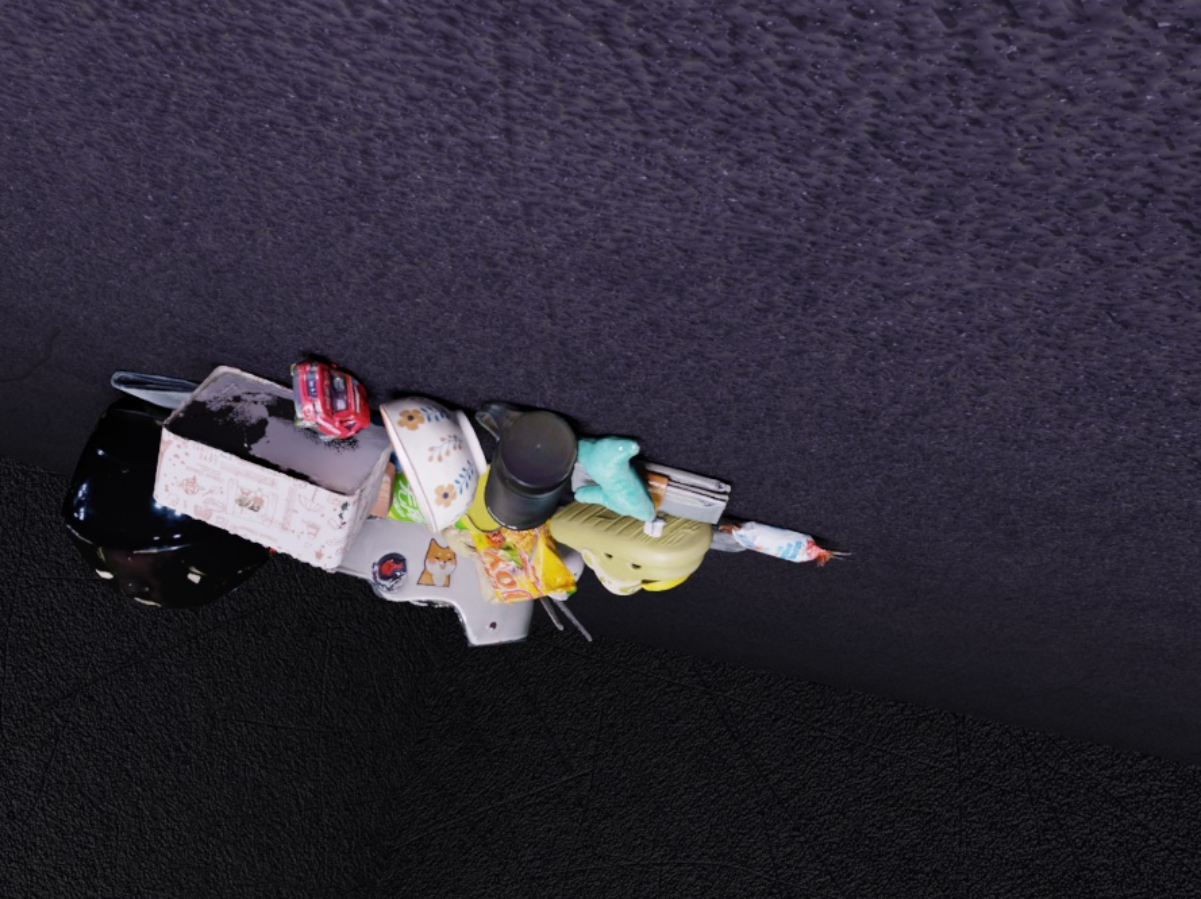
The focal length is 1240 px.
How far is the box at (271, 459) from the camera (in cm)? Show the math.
Opposite edges: (164, 423), (372, 505)
Physical size parallel to the image plane ≈ 20.2 cm
Apparent size = √((372 − 164)² + (505 − 423)²) = 224 px
Depth = focal length × physical size ÷ apparent size = 1240 × 20.2 ÷ 224 = 111.8 cm
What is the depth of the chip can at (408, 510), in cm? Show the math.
Opposite edges: (368, 516), (499, 525)
Physical size parallel to the image plane ≈ 13.6 cm
Apparent size = √((499 − 368)² + (525 − 516)²) = 131 px
Depth = focal length × physical size ÷ apparent size = 1240 × 13.6 ÷ 131 = 128.7 cm
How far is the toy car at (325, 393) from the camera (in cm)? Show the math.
Opposite edges: (330, 363), (330, 437)
Physical size parallel to the image plane ≈ 6.0 cm
Apparent size = 437 − 363 = 74 px
Depth = focal length × physical size ÷ apparent size = 1240 × 6.0 ÷ 74 = 100.5 cm
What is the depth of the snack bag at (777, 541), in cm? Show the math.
Opposite edges: (718, 527), (834, 557)
Physical size parallel to the image plane ≈ 11.1 cm
Apparent size = √((834 − 718)² + (557 − 527)²) = 120 px
Depth = focal length × physical size ÷ apparent size = 1240 × 11.1 ÷ 120 = 114.7 cm
